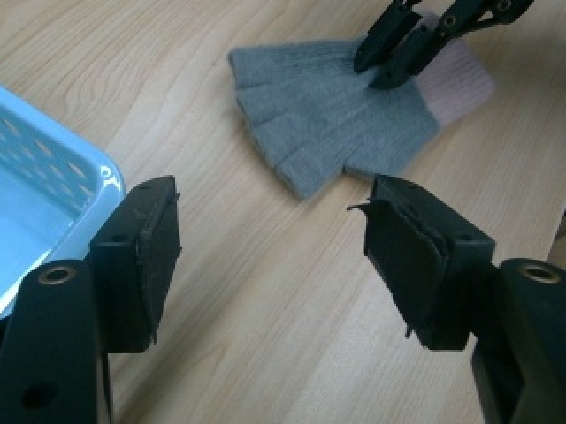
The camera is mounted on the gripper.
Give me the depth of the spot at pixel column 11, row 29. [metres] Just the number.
0.222
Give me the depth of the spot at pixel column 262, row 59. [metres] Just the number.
0.235
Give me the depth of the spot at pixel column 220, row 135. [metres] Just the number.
0.225
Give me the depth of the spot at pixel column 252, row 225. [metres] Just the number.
0.208
